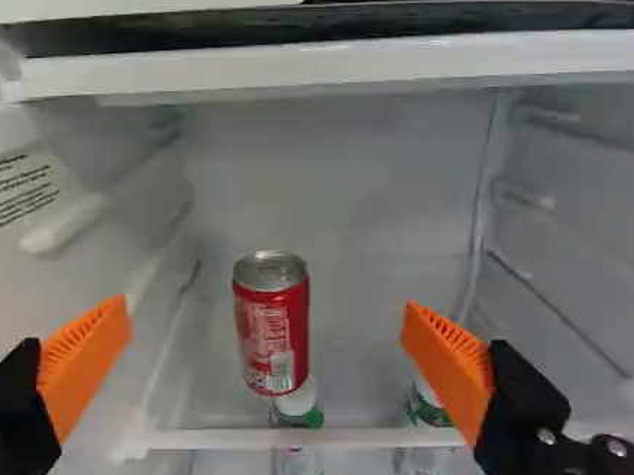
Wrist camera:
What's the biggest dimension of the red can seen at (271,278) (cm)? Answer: Approximately 11.2 cm
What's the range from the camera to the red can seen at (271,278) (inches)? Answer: Approximately 9.6 in
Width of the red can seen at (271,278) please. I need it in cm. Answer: Approximately 5.2 cm
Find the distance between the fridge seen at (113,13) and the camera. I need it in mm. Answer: Approximately 128 mm
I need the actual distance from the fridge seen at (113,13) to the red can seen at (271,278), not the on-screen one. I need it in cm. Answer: Approximately 17.5 cm
